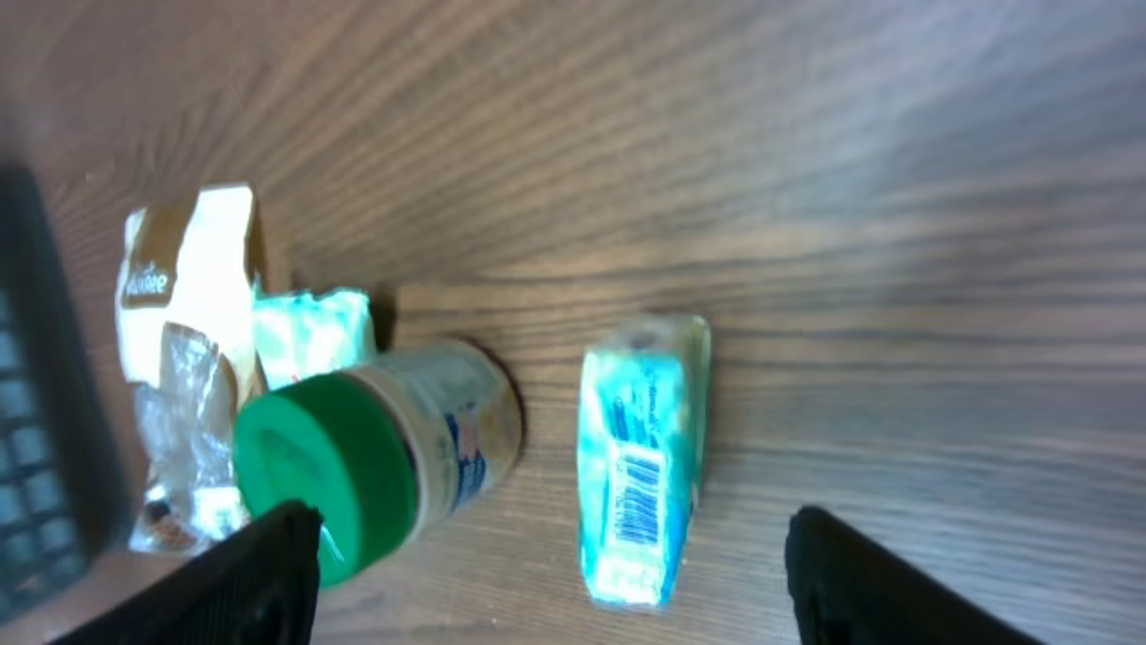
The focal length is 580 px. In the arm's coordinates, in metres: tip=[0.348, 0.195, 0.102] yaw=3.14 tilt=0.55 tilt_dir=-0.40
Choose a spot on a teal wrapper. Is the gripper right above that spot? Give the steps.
Teal wrapper: at (641, 418)
Where the gripper would land: (694, 407)
Offset right in the picture ≈ -0.012 m
Offset up in the picture ≈ -0.003 m
Picture right, in the arm's axes = (cos(yaw), sin(yaw)) = (cos(3.14), sin(3.14)) = (-1.000, 0.002)
Picture up, in the arm's axes = (-sin(yaw), cos(yaw)) = (-0.002, -1.000)
Move = offset right × picture right + offset up × picture up = -0.012 × (-1.000, 0.002) + (-0.003) × (-0.002, -1.000) = (0.012, 0.003) m
Goal = tip + move = (0.348, 0.195) + (0.012, 0.003) = (0.360, 0.198) m
Distance to move = √(0.012² + 0.003²) = 0.012 m
Lined up (within 0.02 m)? 0.012 < 0.02, so yes
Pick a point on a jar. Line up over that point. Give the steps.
Jar: at (380, 441)
Where the gripper would land: (694, 407)
Offset right in the picture ≈ -0.090 m
Offset up in the picture ≈ -0.020 m
Picture right, in the arm's axes = (cos(yaw), sin(yaw)) = (cos(3.14), sin(3.14)) = (-1.000, 0.002)
Picture up, in the arm's axes = (-sin(yaw), cos(yaw)) = (-0.002, -1.000)
Move = offset right × picture right + offset up × picture up = -0.090 × (-1.000, 0.002) + (-0.020) × (-0.002, -1.000) = (0.090, 0.020) m
Goal = tip + move = (0.348, 0.195) + (0.090, 0.020) = (0.438, 0.215) m
Distance to move = √(0.090² + 0.020²) = 0.092 m
Lined up already (within 0.02 m)? 0.092 ≥ 0.02, so no
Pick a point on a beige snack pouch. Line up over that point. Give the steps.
Beige snack pouch: at (192, 257)
Where the gripper would land: (694, 407)
Offset right in the picture ≈ -0.284 m
Offset up in the picture ≈ 0.020 m
Picture right, in the arm's axes = (cos(yaw), sin(yaw)) = (cos(3.14), sin(3.14)) = (-1.000, 0.002)
Picture up, in the arm's axes = (-sin(yaw), cos(yaw)) = (-0.002, -1.000)
Move = offset right × picture right + offset up × picture up = -0.284 × (-1.000, 0.002) + 0.020 × (-0.002, -1.000) = (0.284, -0.021) m
Goal = tip + move = (0.348, 0.195) + (0.284, -0.021) = (0.632, 0.174) m
Distance to move = √(0.284² + (-0.021)²) = 0.285 m
Lined up already (within 0.02 m)? 0.285 ≥ 0.02, so no
